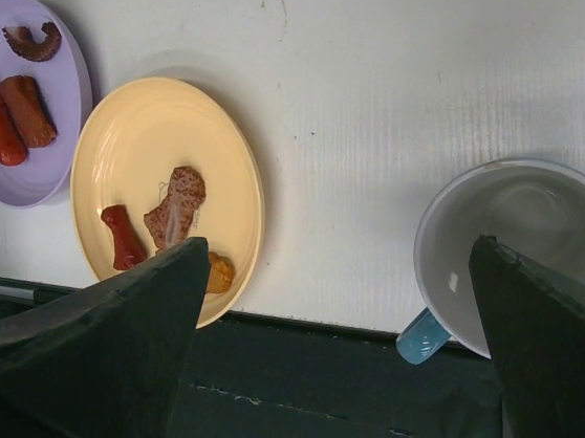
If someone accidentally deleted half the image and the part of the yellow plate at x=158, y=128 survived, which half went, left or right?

right

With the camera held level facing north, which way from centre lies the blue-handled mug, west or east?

east

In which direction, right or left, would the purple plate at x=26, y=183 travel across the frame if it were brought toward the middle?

right

